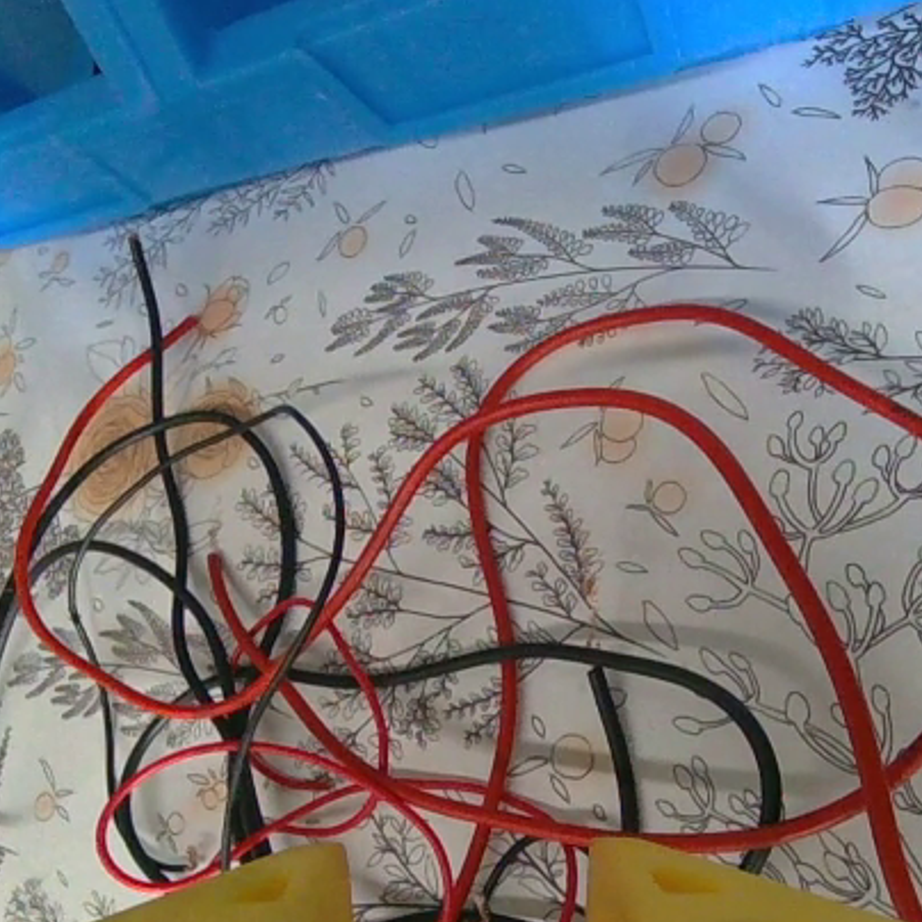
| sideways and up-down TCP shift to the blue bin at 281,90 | left: 0.039 meters and up: 0.080 meters |
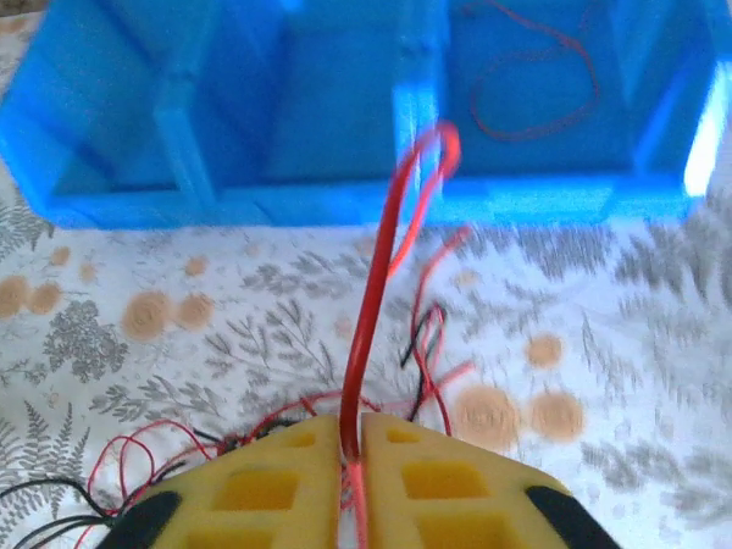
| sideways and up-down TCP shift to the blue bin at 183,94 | left: 0.101 meters and up: 0.038 meters |
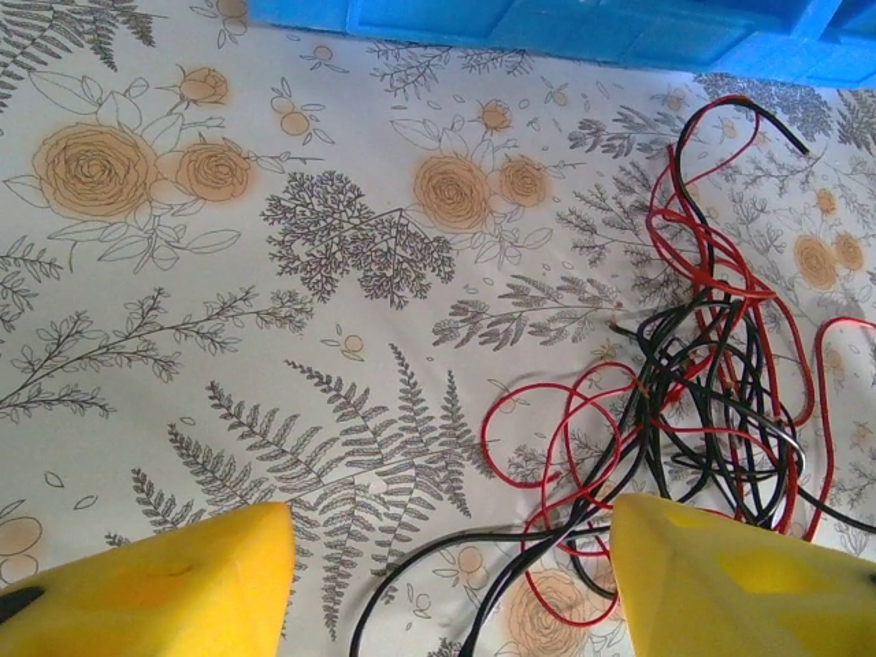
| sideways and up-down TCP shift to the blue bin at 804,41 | right: 0.209 meters and up: 0.088 meters |
